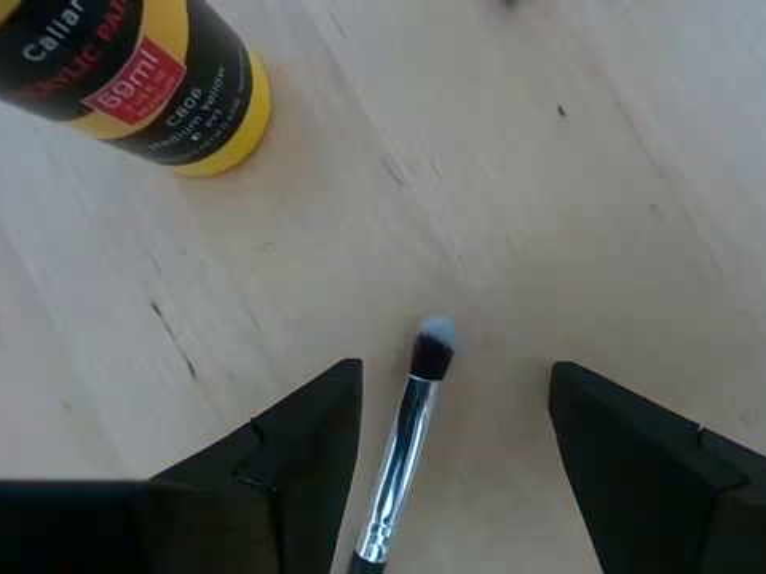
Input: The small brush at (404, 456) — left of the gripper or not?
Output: Yes
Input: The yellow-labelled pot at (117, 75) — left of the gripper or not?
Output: Yes
